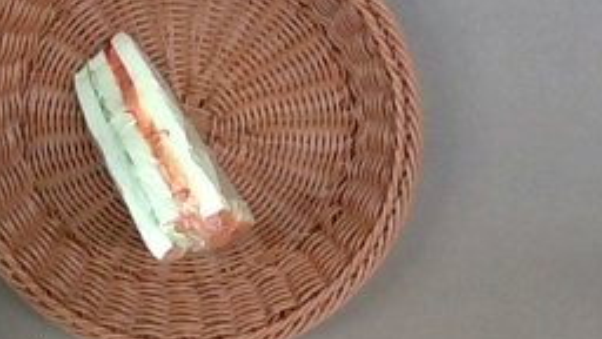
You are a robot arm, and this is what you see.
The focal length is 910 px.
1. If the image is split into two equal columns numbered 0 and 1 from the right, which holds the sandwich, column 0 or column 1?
Column 1
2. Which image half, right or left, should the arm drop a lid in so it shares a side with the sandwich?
Left
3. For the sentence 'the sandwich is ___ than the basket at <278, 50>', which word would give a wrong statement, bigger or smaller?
Bigger
